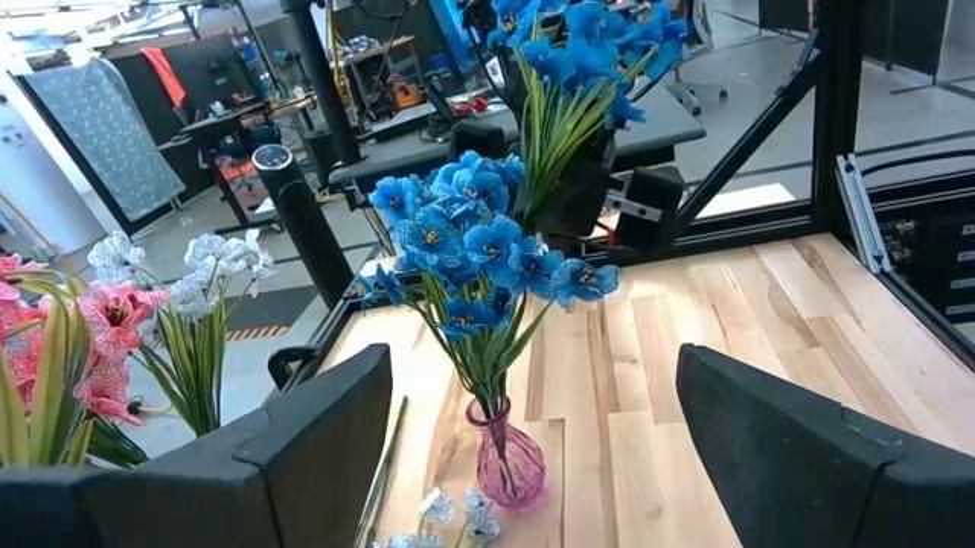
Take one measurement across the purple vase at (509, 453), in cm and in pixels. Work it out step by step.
Physical size ≈ 5.4 cm
Endpoints: (479, 459), (540, 448)
Size in pixels = √((540 - 479)² + (459 - 448)²) = 62 px
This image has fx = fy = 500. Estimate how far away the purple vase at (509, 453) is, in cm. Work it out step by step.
Depth = focal length × physical size / size in pixels = 500 × 5.4 / 62 = 43.5 cm
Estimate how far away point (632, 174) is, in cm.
37.1
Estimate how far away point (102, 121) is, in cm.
459.3
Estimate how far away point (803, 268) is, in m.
0.61
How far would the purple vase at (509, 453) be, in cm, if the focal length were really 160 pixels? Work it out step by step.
Depth = focal length × physical size / size in pixels = 160 × 5.4 / 62 = 13.9 cm
